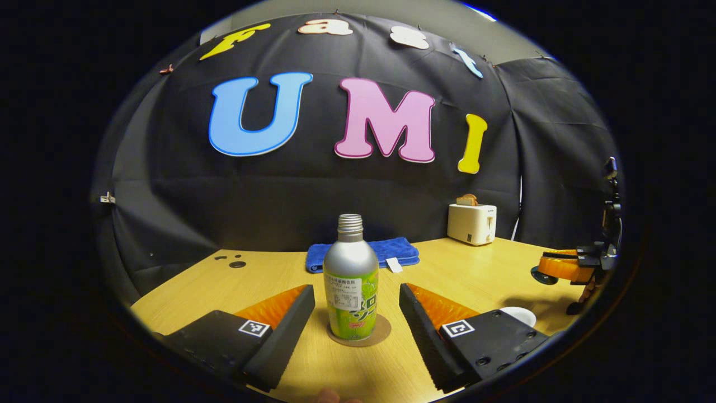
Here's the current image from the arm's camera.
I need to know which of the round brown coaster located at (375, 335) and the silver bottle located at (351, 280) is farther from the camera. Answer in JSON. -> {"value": "round brown coaster"}
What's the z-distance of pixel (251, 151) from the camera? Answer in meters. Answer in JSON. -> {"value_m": 0.329}
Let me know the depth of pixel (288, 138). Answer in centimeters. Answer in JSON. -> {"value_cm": 34.5}
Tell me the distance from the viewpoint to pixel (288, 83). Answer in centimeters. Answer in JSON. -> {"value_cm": 30.2}
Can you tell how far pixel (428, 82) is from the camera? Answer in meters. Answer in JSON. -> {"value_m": 0.386}
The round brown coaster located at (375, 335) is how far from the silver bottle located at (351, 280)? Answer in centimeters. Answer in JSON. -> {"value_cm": 11.0}
